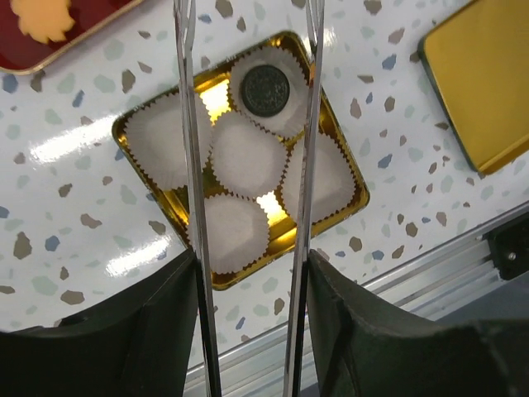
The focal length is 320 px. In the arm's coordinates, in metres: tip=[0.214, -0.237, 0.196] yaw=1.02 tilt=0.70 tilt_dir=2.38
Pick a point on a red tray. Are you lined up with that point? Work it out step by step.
Red tray: at (25, 55)
Spot straight below the gripper: (230, 200)
Gap right in the picture: about -0.168 m
Gap up in the picture: about 0.124 m
Picture right, in the arm's axes = (cos(yaw), sin(yaw)) = (cos(1.02), sin(1.02)) = (0.523, 0.852)
Picture up, in the arm's axes = (-sin(yaw), cos(yaw)) = (-0.852, 0.523)
Move = gap right * picture right + gap up * picture up = -0.168 * (0.523, 0.852) + 0.124 * (-0.852, 0.523) = (-0.194, -0.078) m
Goal = tip + move = (0.214, -0.237) + (-0.194, -0.078) = (0.020, -0.315) m
Length of the move = sqrt((-0.194)^2 + (-0.078)^2) = 0.209 m
Lined up (within 0.02 m)? 0.209 >= 0.02, so no
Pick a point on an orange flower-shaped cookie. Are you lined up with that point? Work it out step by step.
Orange flower-shaped cookie: at (45, 20)
Spot straight below the gripper: (230, 200)
Gap right in the picture: about -0.145 m
Gap up in the picture: about 0.149 m
Picture right, in the arm's axes = (cos(yaw), sin(yaw)) = (cos(1.02), sin(1.02)) = (0.523, 0.852)
Picture up, in the arm's axes = (-sin(yaw), cos(yaw)) = (-0.852, 0.523)
Move = gap right * picture right + gap up * picture up = -0.145 * (0.523, 0.852) + 0.149 * (-0.852, 0.523) = (-0.203, -0.046) m
Goal = tip + move = (0.214, -0.237) + (-0.203, -0.046) = (0.011, -0.283) m
Length of the move = sqrt((-0.203)^2 + (-0.046)^2) = 0.208 m
Lined up (within 0.02 m)? 0.208 >= 0.02, so no
